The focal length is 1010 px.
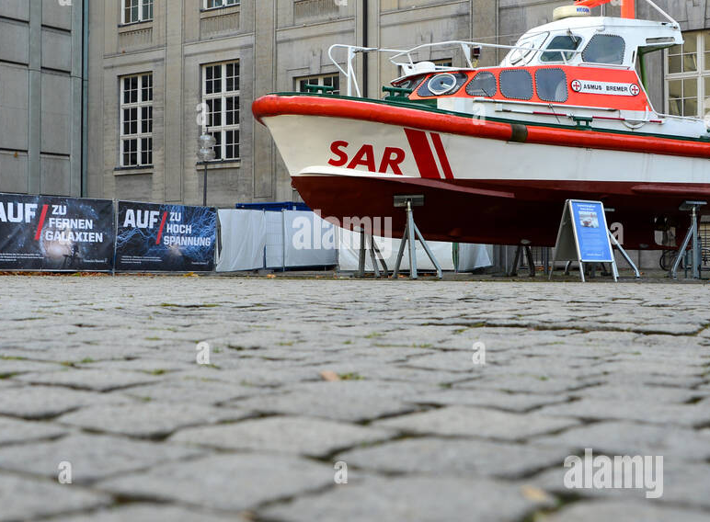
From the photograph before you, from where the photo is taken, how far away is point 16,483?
78.3 inches

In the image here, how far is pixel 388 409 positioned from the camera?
2.96 meters

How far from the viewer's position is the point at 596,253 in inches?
541

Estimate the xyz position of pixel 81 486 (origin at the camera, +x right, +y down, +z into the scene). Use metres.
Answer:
(-0.54, 0.45, 1.98)

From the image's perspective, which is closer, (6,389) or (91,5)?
(6,389)

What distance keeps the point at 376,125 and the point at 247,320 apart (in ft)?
26.3

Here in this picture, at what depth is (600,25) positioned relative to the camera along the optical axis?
1556 cm

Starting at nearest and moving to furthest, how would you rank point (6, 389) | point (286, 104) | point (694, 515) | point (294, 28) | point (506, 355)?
point (694, 515)
point (6, 389)
point (506, 355)
point (286, 104)
point (294, 28)

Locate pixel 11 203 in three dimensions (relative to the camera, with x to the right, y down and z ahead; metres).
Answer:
(-6.40, -1.07, 18.67)

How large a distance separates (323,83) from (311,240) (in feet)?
19.8

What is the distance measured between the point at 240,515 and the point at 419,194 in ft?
42.4

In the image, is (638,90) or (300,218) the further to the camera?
(300,218)

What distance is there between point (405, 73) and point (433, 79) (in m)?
0.86

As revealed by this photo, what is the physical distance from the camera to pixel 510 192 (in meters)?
15.0

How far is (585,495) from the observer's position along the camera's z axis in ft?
6.45

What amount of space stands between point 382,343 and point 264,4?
26.2 metres

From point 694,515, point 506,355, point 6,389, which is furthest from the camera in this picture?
point 506,355

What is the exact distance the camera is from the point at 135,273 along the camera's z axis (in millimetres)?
20318

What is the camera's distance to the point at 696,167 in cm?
1589

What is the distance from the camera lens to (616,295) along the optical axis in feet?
31.8

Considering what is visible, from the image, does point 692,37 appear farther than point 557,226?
Yes

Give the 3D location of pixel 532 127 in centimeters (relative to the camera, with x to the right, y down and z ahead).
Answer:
(258, -194, 1463)

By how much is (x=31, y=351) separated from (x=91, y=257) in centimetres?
1553
